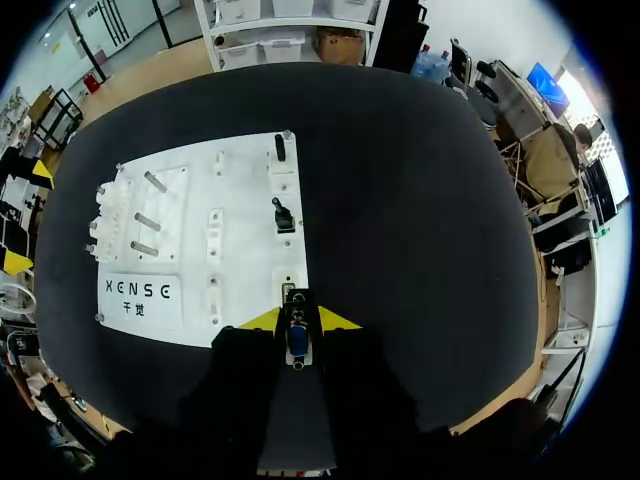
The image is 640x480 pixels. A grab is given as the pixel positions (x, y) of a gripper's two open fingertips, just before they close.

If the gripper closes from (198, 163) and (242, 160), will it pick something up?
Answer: Yes

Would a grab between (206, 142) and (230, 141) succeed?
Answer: No

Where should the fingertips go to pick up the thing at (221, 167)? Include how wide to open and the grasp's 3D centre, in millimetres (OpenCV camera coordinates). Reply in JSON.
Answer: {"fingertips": [[206, 164], [232, 163]], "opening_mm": 36, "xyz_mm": [-108, -85, 232]}

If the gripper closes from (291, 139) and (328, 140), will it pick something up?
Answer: No

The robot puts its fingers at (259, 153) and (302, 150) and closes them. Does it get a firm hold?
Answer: Yes

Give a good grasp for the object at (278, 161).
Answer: [[260, 156], [301, 154]]

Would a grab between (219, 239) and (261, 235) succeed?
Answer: No

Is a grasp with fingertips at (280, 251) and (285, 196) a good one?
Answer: Yes

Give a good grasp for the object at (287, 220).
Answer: [[264, 225], [305, 218]]

